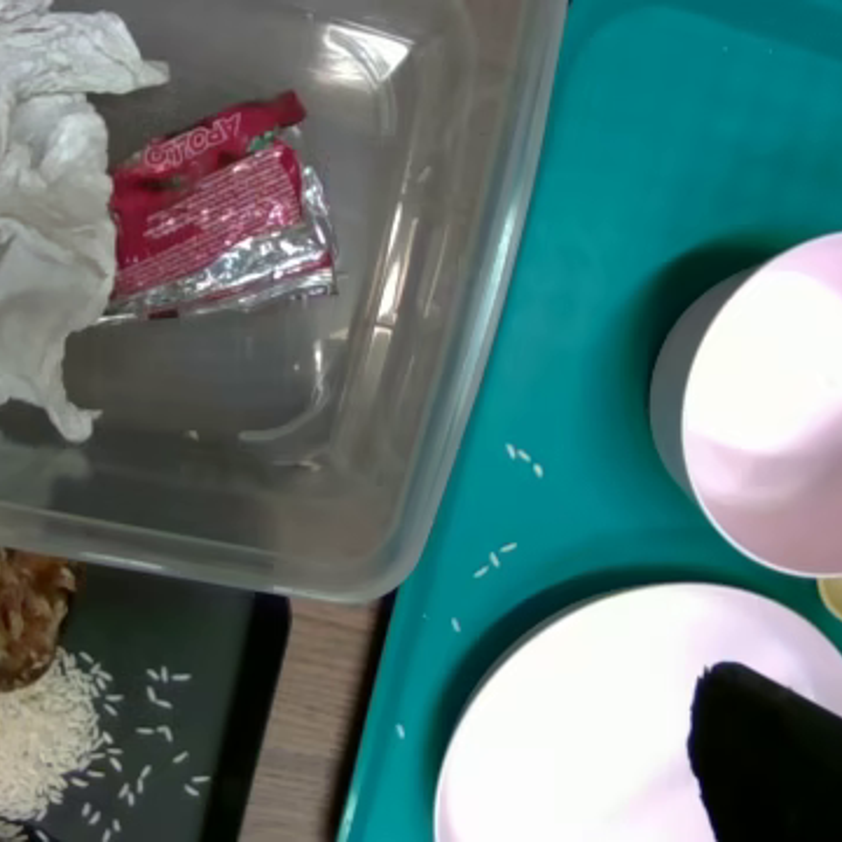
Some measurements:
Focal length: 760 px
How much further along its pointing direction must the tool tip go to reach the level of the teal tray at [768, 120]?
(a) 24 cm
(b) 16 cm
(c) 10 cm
(a)
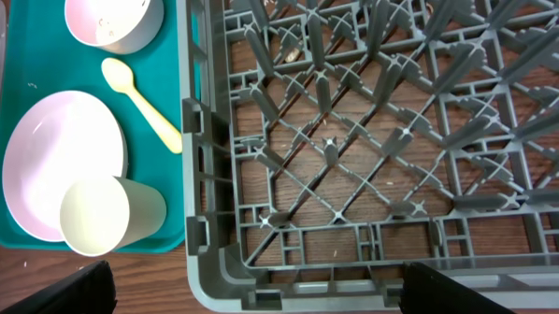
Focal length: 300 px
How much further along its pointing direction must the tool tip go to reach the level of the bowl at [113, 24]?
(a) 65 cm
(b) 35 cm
(b)
